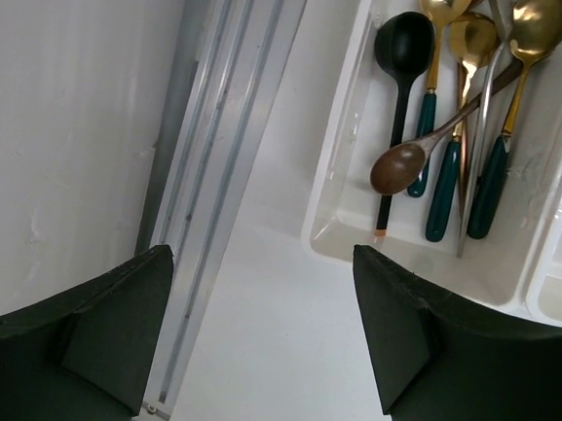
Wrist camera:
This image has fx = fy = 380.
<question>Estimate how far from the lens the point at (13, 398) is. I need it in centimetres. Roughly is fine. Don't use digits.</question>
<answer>Six centimetres</answer>
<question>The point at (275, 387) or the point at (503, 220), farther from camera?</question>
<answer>The point at (275, 387)</answer>
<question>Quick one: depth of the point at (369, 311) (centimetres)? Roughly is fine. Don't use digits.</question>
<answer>Twelve centimetres</answer>
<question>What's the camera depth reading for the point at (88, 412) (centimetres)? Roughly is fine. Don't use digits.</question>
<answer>Eight centimetres</answer>
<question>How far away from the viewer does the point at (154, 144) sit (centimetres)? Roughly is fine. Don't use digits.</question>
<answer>Forty-five centimetres</answer>
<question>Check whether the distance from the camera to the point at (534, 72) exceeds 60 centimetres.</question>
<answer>No</answer>
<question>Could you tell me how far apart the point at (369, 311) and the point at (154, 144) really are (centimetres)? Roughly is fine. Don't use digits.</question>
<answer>Thirty-nine centimetres</answer>
